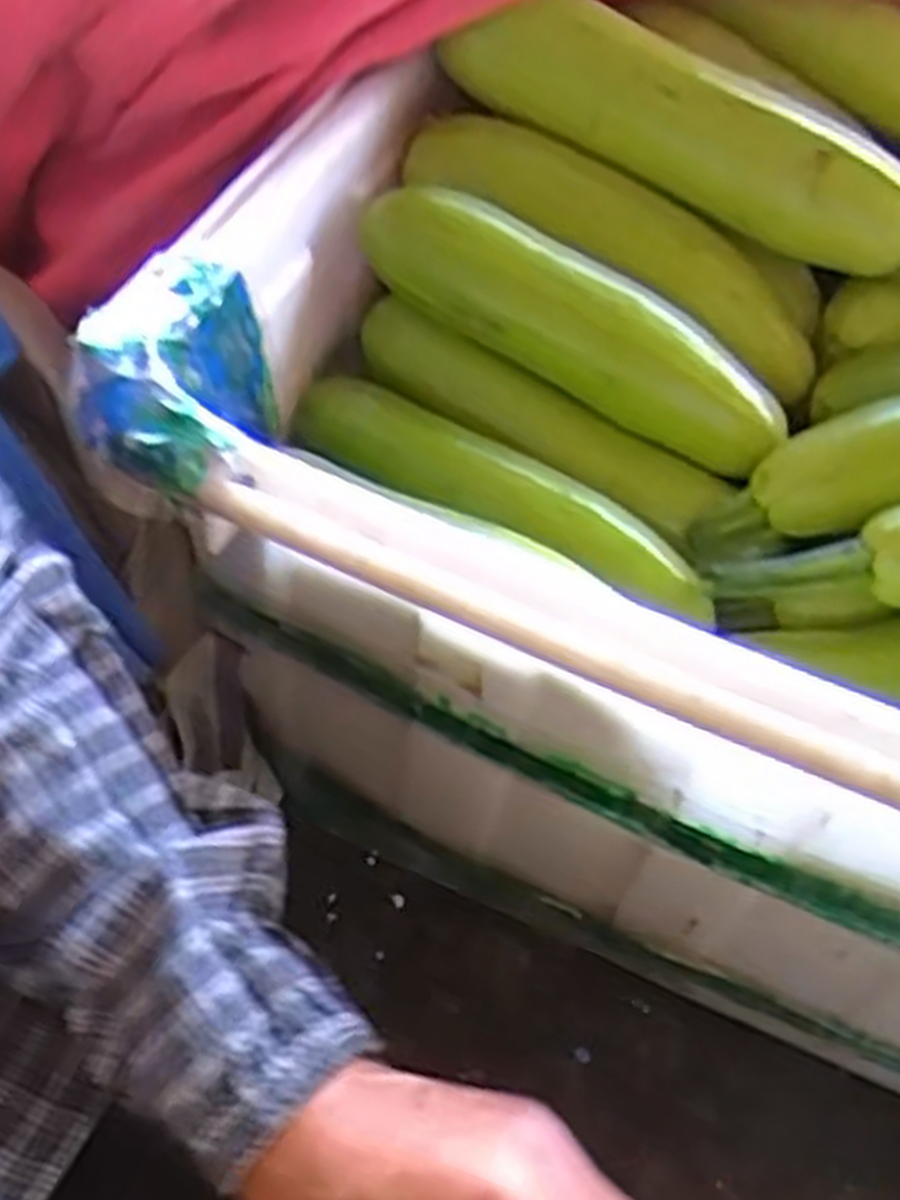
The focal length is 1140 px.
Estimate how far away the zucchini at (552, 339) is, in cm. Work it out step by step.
Edges: (371, 204), (782, 442)
True size ≈ 22.4 cm
Apparent size = √((782 − 371)² + (442 − 204)²) = 475 px
Depth = focal length × true size / apparent size = 1140 × 22.4 / 475 = 53.8 cm
